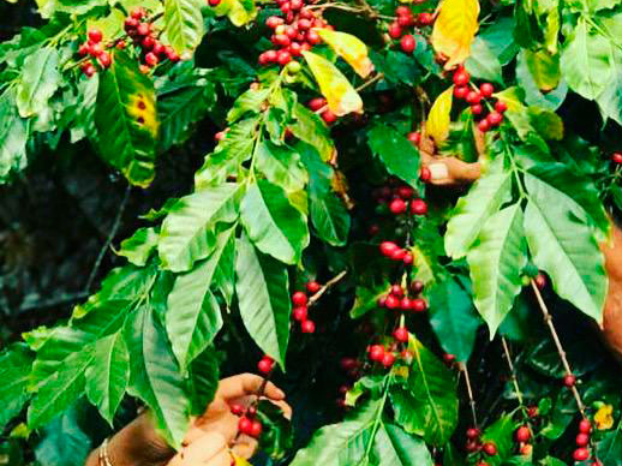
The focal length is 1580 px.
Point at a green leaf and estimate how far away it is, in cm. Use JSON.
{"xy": [566, 246], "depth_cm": 151.4}
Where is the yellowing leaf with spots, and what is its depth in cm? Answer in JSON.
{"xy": [126, 119], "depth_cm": 163.8}
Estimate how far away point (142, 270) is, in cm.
159.9
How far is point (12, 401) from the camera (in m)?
1.658
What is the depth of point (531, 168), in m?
1.541
